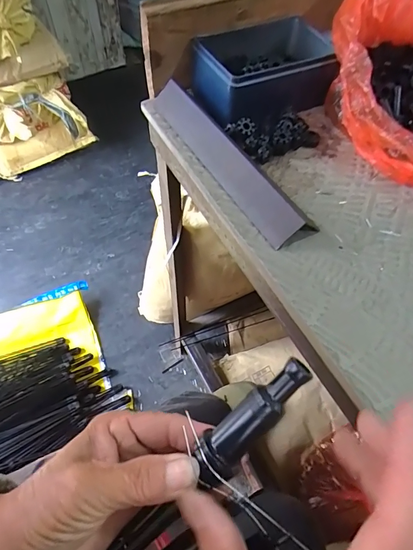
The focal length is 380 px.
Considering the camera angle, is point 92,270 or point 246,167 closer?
point 246,167

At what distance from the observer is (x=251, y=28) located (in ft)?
1.430

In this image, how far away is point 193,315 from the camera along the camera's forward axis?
1.019 m

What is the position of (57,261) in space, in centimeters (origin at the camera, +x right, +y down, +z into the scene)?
(-52.8, -4.9, 132.7)

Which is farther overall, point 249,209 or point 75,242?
point 75,242

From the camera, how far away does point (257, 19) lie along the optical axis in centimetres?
42.8

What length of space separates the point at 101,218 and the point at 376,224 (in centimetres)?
123.7

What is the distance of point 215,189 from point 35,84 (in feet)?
4.509

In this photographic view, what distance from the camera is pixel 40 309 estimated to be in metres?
1.145

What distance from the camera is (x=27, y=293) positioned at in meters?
1.243

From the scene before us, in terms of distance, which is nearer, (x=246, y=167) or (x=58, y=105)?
(x=246, y=167)

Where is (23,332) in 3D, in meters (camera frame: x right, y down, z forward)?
(-0.548, 0.172, 1.121)

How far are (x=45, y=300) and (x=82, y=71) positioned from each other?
4.982 ft

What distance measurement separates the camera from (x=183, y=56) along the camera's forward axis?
420mm

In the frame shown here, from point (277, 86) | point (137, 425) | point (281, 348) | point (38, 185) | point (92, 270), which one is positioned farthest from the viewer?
point (38, 185)

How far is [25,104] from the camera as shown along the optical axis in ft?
4.600

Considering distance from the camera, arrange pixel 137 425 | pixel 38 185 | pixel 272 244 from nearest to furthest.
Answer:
pixel 137 425, pixel 272 244, pixel 38 185

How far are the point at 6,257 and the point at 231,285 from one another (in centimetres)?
89.9

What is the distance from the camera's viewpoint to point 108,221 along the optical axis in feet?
4.680

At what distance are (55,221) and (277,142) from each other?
1.262 meters

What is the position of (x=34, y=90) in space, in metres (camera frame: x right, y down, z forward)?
(-0.645, -0.694, 1.410)

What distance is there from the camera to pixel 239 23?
1.380 ft
